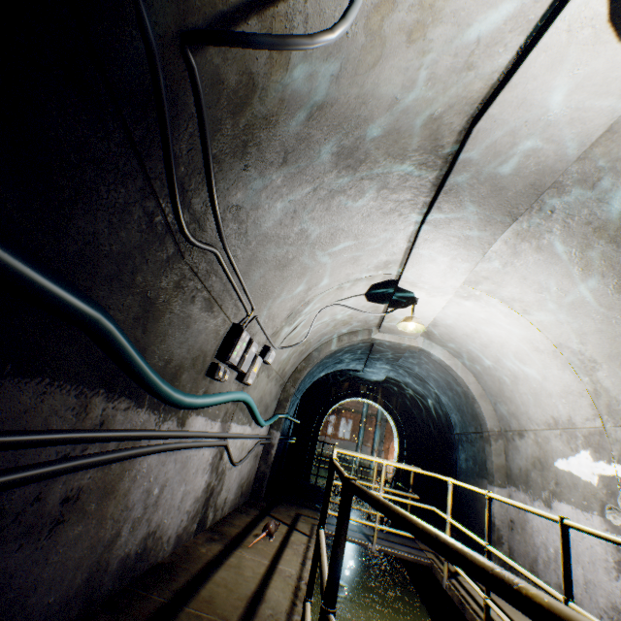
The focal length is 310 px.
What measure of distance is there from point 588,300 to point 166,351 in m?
4.19

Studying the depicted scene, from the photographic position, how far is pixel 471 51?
1938 mm

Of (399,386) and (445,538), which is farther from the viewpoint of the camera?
(399,386)

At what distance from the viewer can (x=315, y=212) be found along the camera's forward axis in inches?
117

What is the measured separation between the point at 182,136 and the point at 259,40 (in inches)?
20.7

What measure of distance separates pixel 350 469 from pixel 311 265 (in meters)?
25.2

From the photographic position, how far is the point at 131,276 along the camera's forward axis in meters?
1.55

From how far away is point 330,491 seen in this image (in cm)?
253

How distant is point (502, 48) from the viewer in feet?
6.32

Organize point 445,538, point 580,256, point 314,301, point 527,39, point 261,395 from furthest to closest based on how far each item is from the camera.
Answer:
point 261,395
point 314,301
point 580,256
point 527,39
point 445,538

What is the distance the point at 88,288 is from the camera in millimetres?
1282

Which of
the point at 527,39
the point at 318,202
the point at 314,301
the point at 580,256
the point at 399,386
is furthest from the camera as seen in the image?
the point at 399,386

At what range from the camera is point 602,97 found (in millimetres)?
1975

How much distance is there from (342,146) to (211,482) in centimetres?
393

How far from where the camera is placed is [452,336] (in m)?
5.98

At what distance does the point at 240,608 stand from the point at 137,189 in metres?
3.12

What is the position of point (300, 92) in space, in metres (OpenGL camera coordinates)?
(-0.06, 1.24, -1.77)

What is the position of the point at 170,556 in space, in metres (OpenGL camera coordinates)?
(-1.36, -2.39, -3.02)

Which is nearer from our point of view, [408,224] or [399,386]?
[408,224]

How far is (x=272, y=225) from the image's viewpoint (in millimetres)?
2701

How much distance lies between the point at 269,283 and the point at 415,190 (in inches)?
70.4

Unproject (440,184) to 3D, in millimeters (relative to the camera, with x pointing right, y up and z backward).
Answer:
(1249, 1212, -2994)

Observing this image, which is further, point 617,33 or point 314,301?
point 314,301
